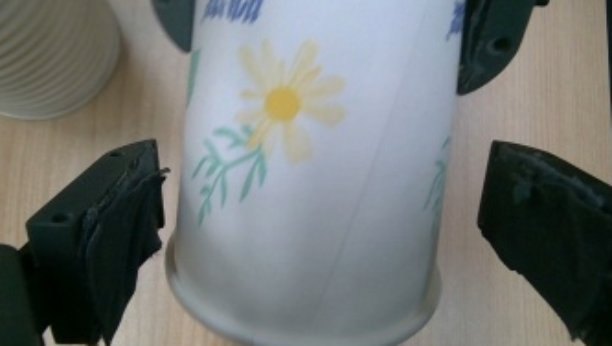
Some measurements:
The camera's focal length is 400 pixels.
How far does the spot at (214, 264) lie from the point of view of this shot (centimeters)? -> 7 cm
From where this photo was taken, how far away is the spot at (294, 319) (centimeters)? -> 7 cm
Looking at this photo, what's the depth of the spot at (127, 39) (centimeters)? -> 18 cm
